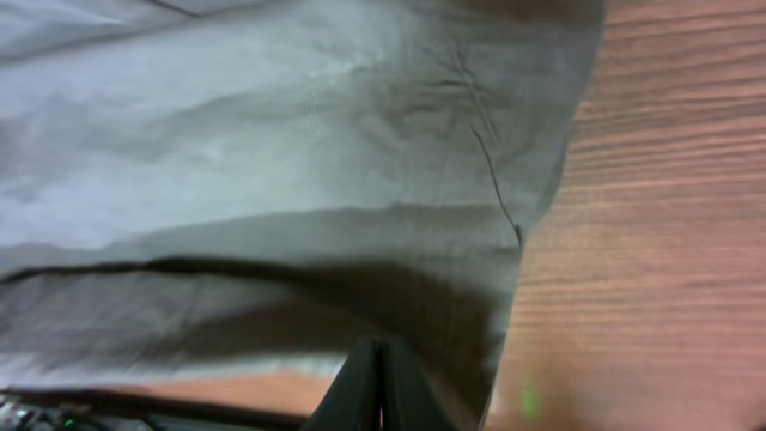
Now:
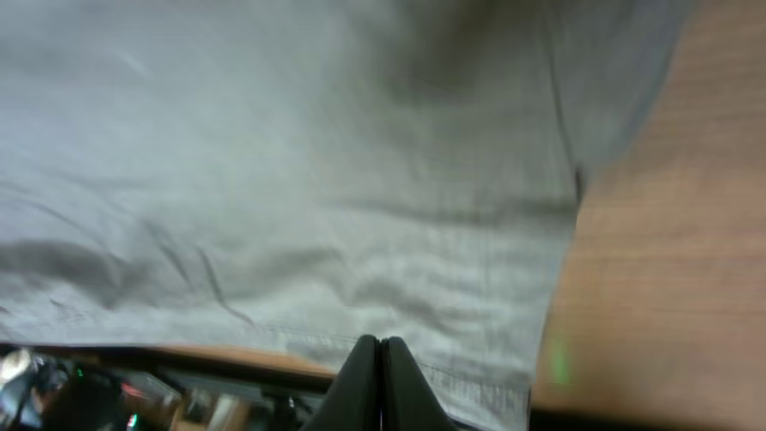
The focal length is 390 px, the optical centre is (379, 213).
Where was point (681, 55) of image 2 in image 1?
[573, 160]
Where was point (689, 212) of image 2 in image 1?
[599, 261]
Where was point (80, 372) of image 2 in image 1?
[69, 422]
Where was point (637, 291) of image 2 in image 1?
[575, 324]
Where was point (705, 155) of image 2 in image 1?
[600, 221]
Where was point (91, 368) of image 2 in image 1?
[79, 417]
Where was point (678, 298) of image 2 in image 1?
[605, 329]
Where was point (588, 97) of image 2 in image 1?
[521, 182]
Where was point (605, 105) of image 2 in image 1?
[532, 188]
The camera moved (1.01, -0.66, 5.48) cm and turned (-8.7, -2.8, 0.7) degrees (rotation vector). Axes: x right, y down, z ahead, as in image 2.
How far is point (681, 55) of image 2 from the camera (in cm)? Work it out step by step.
Match in image 1: (573, 160)
Lens distortion: small
Without the rotation = (573, 160) rotated by (8.7, 2.8, -0.7) degrees = (604, 93)
Shift in x = 604 - 681 = -77 px
Pixels from centre = 604 - 379 = 225 px
Depth = (focal length * move right - pixels from centre * move ahead) / shift = (390 * 1.01 - 225 * 5.48) / (-77) = (393.9 - 1233) / (-77) = -839.1 / (-77) = 10.9 cm
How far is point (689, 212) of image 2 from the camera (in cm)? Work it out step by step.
Match in image 1: (599, 261)
Lens distortion: small
Without the rotation = (599, 261) rotated by (8.7, 2.8, -0.7) degrees = (624, 199)
Shift in x = 624 - 689 = -65 px
Pixels from centre = 624 - 379 = 245 px
Depth = (focal length * move right - pixels from centre * move ahead) / shift = (390 * 1.01 - 245 * 5.48) / (-65) = (393.9 - 1342.6) / (-65) = -948.7 / (-65) = 14.6 cm
